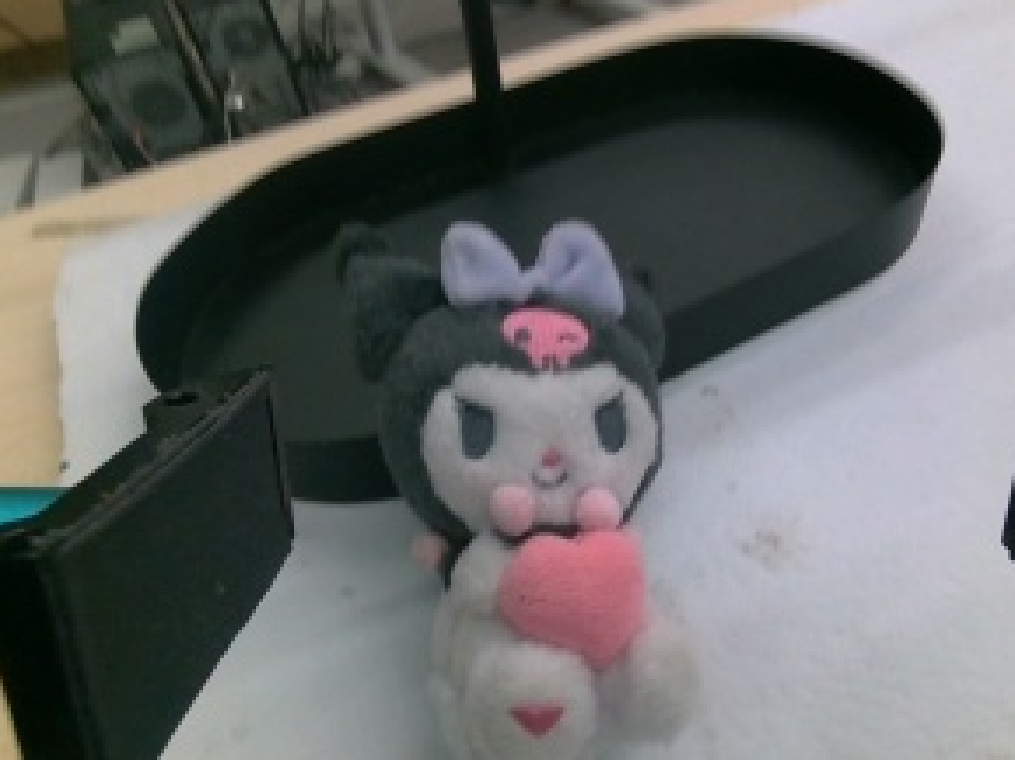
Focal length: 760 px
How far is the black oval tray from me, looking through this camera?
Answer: 313 mm or so.
